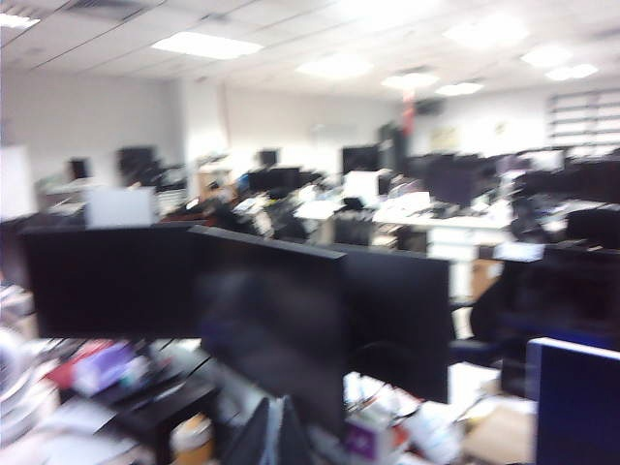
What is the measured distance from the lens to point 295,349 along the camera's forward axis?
2.707 ft

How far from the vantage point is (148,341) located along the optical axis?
1.268 m

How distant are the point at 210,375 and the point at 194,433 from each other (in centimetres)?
26.1

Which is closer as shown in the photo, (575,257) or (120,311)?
(575,257)

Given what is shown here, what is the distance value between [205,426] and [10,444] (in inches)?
23.54

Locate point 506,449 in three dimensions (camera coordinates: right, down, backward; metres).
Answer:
(0.381, 0.436, -0.885)

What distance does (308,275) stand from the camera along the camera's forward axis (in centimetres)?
77.0

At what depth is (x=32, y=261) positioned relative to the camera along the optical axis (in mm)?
1283

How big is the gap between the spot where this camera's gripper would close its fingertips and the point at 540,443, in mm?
597

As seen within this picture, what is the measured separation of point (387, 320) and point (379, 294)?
0.197 feet

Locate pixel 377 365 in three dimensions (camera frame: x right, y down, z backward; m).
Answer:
(0.147, 0.320, -1.047)

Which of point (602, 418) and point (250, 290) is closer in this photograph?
point (602, 418)

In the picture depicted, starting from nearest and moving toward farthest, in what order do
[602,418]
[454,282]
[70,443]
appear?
[602,418] → [454,282] → [70,443]

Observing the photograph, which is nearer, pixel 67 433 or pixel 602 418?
pixel 602 418

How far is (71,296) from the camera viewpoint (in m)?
1.283

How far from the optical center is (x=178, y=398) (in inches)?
46.32

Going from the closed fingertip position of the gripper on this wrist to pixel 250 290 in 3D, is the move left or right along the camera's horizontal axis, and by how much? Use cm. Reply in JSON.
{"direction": "left", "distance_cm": 12.9}

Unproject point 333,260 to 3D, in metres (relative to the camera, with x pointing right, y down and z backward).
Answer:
(0.030, 0.047, -0.715)

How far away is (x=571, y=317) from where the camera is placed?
0.836m

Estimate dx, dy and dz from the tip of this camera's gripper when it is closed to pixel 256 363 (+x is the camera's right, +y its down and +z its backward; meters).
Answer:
(-0.118, 0.247, -0.848)

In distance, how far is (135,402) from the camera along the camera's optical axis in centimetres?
117.0

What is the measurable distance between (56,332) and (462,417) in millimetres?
1157

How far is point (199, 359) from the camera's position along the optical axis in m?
1.387

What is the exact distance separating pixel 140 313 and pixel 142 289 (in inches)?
2.87

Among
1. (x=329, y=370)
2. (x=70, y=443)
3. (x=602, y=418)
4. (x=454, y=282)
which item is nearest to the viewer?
(x=602, y=418)

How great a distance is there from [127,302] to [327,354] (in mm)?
748
